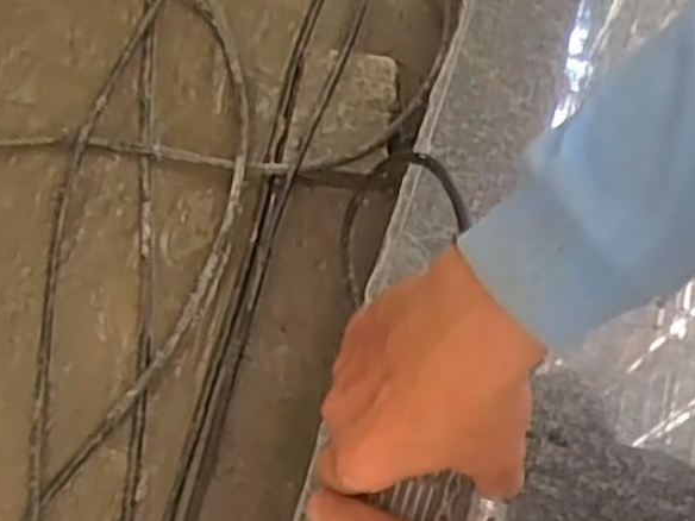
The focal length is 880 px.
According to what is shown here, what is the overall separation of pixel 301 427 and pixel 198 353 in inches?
4.50

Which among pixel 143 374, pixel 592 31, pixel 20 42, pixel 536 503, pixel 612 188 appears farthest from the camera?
pixel 20 42

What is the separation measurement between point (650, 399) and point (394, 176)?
350mm

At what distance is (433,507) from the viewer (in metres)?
0.404

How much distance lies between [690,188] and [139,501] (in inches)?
21.83

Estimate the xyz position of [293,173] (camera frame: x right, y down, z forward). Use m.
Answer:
(-0.050, -0.081, 0.813)

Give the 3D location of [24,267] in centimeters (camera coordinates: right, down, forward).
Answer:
(-29.5, 0.6, 79.9)

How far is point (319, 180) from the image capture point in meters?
0.829

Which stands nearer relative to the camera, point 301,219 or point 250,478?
point 250,478

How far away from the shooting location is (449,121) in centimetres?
64.3

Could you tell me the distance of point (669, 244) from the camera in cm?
29.9

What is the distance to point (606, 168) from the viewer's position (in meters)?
0.301

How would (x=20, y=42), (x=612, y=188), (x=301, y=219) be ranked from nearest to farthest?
(x=612, y=188), (x=301, y=219), (x=20, y=42)

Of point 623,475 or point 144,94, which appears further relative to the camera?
point 144,94

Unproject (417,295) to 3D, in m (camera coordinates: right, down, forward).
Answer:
(0.028, 0.014, 0.357)

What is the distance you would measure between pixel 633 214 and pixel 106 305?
584 millimetres

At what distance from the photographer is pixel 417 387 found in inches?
13.62

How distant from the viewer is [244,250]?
80.3 cm

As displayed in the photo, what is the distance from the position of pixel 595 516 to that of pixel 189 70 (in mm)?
584

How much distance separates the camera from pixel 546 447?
55.0 cm

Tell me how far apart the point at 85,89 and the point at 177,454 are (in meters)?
0.394

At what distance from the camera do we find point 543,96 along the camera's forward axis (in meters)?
0.652

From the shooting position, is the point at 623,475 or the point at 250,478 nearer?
the point at 623,475
